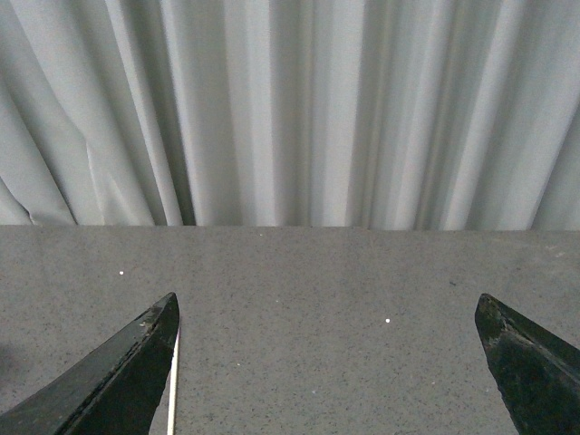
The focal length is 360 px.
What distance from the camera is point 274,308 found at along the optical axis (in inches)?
19.52

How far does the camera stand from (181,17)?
0.51 metres

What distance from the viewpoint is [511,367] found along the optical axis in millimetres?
85

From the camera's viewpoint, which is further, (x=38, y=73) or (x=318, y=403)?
(x=38, y=73)

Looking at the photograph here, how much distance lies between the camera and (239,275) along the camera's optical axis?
0.56m

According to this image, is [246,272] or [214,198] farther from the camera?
[214,198]

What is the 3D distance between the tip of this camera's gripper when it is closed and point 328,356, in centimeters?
35.4

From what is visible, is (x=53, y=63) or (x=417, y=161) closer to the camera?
(x=53, y=63)

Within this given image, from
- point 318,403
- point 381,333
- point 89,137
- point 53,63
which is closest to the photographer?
point 318,403

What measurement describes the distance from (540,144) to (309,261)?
43.3 centimetres

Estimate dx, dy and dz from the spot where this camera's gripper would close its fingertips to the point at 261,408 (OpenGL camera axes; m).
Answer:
(-0.038, -0.170, -0.270)

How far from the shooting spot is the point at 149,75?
56.8cm

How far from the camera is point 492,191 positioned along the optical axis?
68.3 cm

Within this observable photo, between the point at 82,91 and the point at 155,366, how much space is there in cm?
57.7

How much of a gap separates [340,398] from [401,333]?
4.86 inches

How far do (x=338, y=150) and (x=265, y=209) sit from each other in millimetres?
178

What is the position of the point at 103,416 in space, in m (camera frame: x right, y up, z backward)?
(-0.035, -0.036, -0.067)

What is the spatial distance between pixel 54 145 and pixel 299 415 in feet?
1.92

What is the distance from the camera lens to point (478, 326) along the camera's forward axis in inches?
3.88

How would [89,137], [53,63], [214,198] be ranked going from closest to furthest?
[53,63]
[89,137]
[214,198]

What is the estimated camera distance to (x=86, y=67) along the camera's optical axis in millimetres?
529

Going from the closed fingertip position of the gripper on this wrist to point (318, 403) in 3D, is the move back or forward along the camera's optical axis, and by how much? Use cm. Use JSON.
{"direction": "forward", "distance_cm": 27.4}

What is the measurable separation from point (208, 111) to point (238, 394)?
43.7 centimetres

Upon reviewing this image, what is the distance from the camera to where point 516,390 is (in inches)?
3.29

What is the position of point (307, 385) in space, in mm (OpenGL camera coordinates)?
(19, -179, -392)

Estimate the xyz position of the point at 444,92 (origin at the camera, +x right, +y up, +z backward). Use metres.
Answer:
(0.250, 0.209, -0.582)

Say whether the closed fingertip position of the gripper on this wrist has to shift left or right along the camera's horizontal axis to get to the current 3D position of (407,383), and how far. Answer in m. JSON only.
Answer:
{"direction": "right", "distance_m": 0.120}
